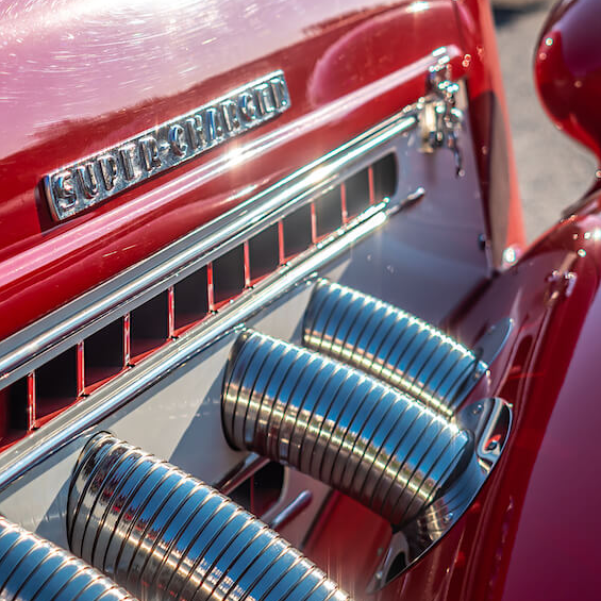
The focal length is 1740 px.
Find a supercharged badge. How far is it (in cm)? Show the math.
Location: (164, 147)
Edges: (47, 203), (286, 88)
Apparent span = sqrt((286 - 47)**2 + (203 - 88)**2) = 265 px
Physical span ~ 18.4 cm
Distance from the camera = focal length * physical span / apparent span = 1740 * 18.4 / 265 = 120.8 cm
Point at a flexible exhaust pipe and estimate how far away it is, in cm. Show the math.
Location: (362, 439)
Edges: (227, 371), (474, 496)
Apparent span = sqrt((474 - 227)**2 + (496 - 371)**2) = 277 px
Physical span ~ 20.7 cm
Distance from the camera = focal length * physical span / apparent span = 1740 * 20.7 / 277 = 130.0 cm
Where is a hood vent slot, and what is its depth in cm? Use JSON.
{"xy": [113, 349], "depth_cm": 119.5}
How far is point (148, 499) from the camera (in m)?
1.15
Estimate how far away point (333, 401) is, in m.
1.29
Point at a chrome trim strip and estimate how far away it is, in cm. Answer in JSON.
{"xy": [113, 301], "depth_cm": 117.6}
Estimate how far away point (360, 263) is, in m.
1.47
